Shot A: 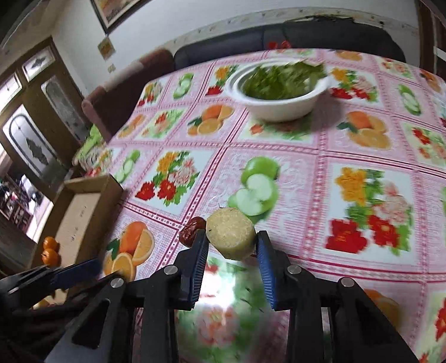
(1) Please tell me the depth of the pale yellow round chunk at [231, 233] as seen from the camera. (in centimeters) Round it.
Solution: Somewhere near 10 cm.
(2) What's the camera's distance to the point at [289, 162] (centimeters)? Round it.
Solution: Approximately 19 cm.
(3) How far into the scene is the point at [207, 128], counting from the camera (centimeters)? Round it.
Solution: Close to 29 cm.
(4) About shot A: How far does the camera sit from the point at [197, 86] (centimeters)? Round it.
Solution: I'd say 38 cm.
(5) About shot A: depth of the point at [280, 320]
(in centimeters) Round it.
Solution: About 10 cm.
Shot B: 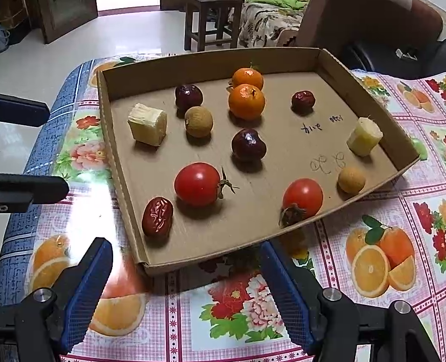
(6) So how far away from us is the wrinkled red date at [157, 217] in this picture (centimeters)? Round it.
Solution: Looks like 18 cm.
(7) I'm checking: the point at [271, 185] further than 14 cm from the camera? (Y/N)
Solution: Y
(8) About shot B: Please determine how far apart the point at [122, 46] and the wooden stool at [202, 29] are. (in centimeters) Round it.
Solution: Straight line: 76 cm.
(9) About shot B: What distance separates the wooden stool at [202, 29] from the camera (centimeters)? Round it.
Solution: Estimated at 162 cm.
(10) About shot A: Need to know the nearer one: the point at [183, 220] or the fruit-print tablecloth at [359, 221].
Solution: The fruit-print tablecloth at [359, 221] is nearer the lens.
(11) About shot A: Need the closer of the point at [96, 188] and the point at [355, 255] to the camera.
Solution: The point at [355, 255] is nearer.
